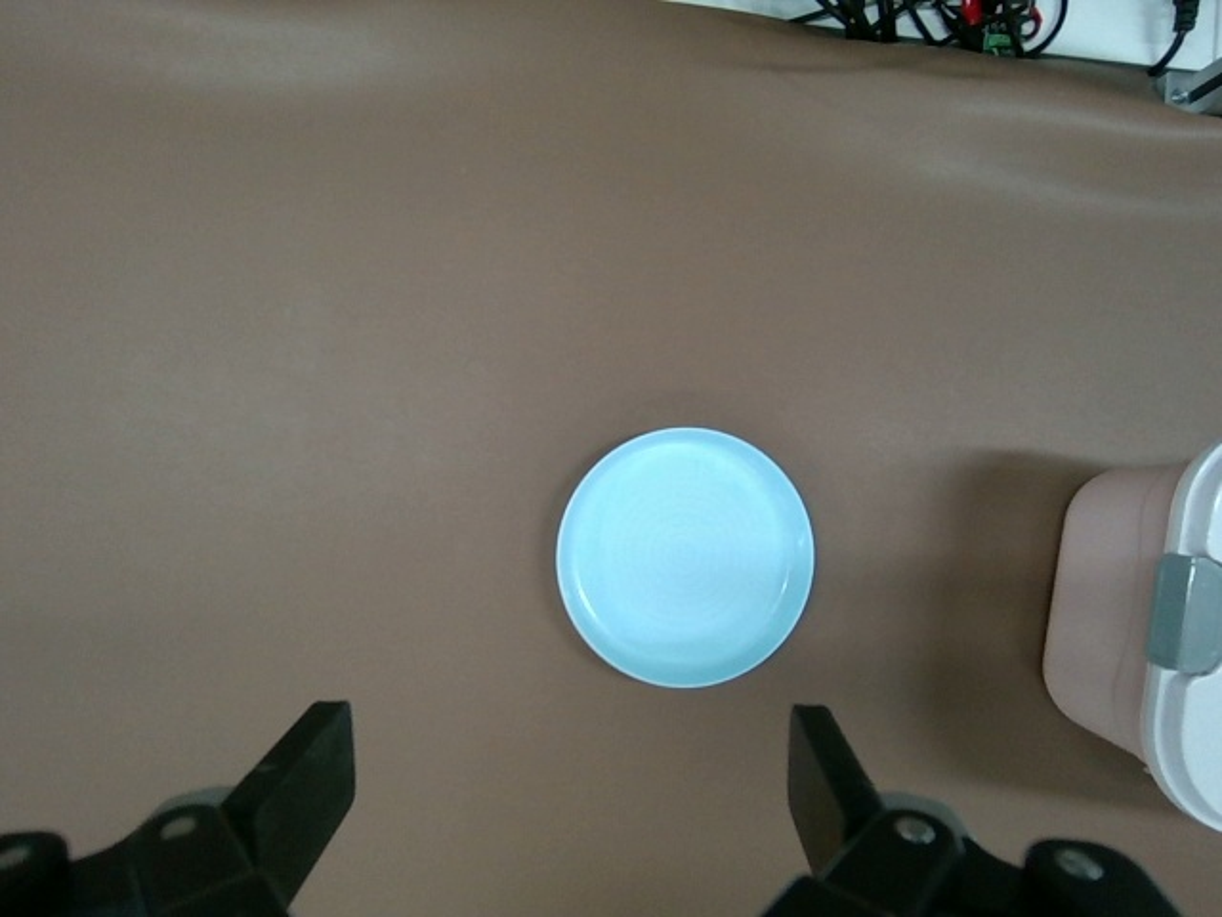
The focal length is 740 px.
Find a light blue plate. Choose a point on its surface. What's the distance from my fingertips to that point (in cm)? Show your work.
Where the fingertips would meet: pixel (570, 746), depth ≈ 16.4 cm
Light blue plate: pixel (684, 553), depth ≈ 54.5 cm
Ahead = object depth - fingertip depth = 54.5 - 16.4 = 38.1 cm
Right of the fingertips ≈ 6.0 cm
Down from the fingertips ≈ 0.1 cm
Distance = √(ahead² + right² + down²) = √(38.1² + 6.0² + 0.1²) = 38.6 cm
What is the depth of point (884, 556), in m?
0.560
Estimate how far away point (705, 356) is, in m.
0.555
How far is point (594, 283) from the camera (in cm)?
55.1
